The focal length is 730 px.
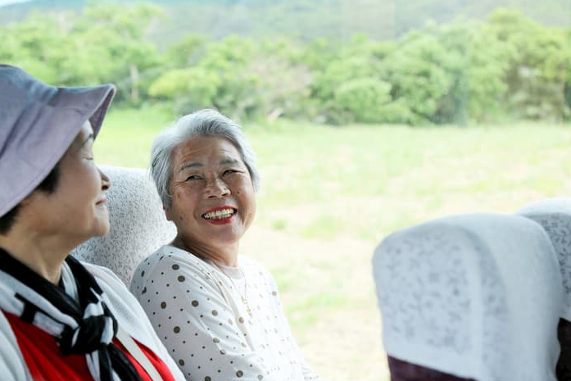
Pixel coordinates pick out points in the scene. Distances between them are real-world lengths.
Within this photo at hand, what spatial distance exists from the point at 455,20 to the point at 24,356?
4911mm

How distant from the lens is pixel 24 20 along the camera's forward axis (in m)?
5.19

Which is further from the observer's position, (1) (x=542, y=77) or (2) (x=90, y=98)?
(1) (x=542, y=77)

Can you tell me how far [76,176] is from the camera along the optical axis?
108cm

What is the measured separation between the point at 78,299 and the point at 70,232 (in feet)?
0.42

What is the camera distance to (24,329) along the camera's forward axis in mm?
1030

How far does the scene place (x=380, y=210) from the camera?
5.30 meters

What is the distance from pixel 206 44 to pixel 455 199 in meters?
2.18

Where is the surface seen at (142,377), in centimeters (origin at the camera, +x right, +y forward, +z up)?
(-23, 117, -30)

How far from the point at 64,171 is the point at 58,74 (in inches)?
183

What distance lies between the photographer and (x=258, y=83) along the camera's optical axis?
5.62 meters

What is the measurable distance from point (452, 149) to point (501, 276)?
463 cm

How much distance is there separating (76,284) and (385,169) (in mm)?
4413

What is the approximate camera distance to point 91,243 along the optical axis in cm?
157

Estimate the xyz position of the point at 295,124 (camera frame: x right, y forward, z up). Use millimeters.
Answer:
(75, 5573, 499)

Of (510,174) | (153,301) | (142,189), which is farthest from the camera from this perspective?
(510,174)

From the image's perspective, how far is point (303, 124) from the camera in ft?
18.3

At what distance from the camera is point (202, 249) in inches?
63.3

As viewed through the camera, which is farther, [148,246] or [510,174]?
[510,174]

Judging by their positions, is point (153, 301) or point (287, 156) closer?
point (153, 301)

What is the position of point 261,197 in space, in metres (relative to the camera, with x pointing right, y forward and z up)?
(-0.17, 5.30, -0.05)

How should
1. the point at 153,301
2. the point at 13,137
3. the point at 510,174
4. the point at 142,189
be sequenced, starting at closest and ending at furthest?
the point at 13,137
the point at 153,301
the point at 142,189
the point at 510,174

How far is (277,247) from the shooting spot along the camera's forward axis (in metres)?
5.09
